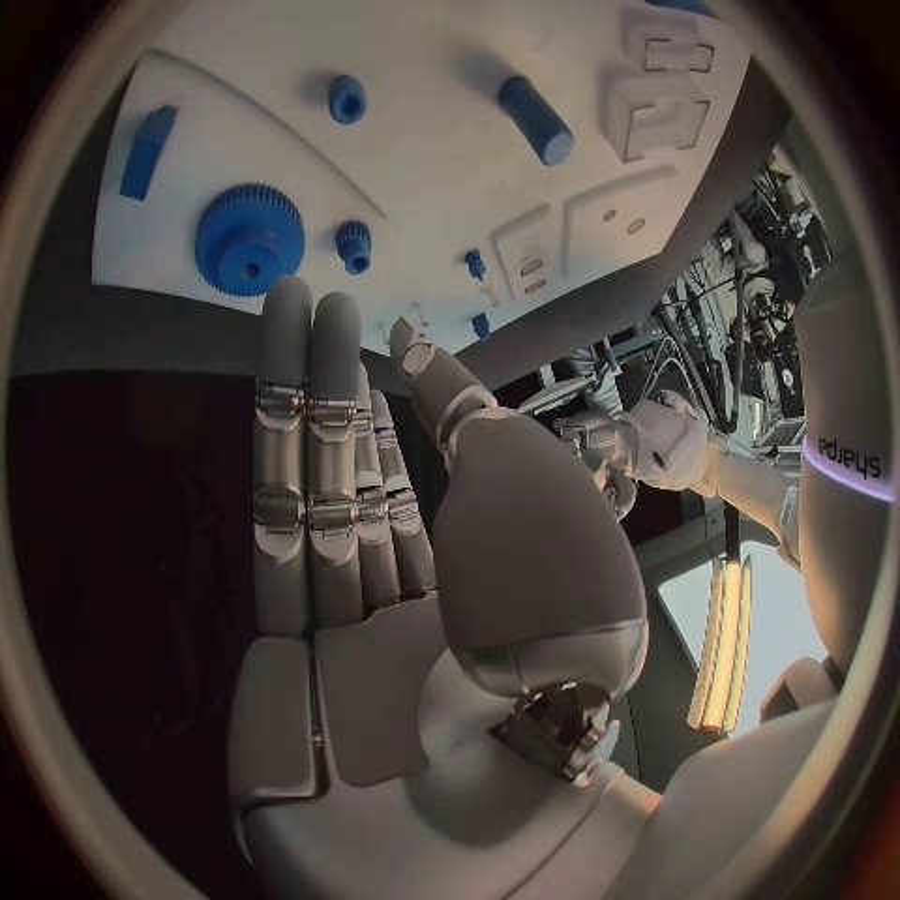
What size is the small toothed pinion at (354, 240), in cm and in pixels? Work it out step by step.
True size ≈ 2.6 cm
Edges: (354, 222), (354, 272)
Apparent size = 272 - 222 = 50 px
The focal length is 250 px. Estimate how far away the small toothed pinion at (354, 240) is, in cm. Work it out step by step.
Depth = focal length · true size / apparent size = 250 · 2.6 / 50 = 13.0 cm
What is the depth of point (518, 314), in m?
0.315
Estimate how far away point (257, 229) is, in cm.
8.2
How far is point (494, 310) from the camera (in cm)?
28.4
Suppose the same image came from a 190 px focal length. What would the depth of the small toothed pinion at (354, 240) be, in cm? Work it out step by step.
Depth = focal length · true size / apparent size = 190 · 2.6 / 50 = 9.9 cm
